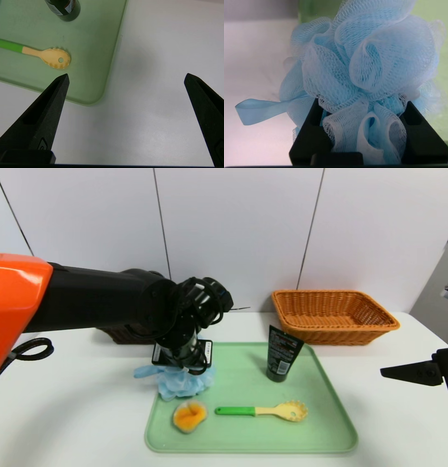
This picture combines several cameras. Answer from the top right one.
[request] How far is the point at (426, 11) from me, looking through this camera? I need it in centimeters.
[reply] 14.9 cm
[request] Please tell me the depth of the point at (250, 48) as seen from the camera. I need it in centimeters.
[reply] 18.5 cm
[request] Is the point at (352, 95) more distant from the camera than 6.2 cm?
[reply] yes
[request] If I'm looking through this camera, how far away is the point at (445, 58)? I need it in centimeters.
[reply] 15.4 cm
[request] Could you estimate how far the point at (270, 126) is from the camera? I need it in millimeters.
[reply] 200 mm
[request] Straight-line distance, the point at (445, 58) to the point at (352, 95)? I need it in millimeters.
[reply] 128 mm
